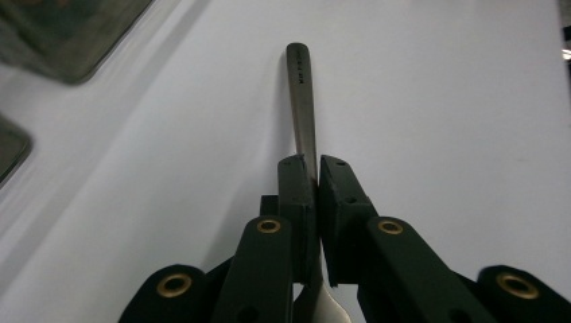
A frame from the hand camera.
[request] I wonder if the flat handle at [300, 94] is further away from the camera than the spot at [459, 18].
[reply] No.
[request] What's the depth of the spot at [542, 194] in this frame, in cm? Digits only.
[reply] 14.7
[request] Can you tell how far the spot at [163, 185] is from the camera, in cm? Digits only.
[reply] 13.3
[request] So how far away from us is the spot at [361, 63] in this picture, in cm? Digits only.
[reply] 17.5
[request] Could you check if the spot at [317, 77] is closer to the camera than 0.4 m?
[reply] Yes.
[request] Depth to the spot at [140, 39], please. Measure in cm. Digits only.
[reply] 16.9
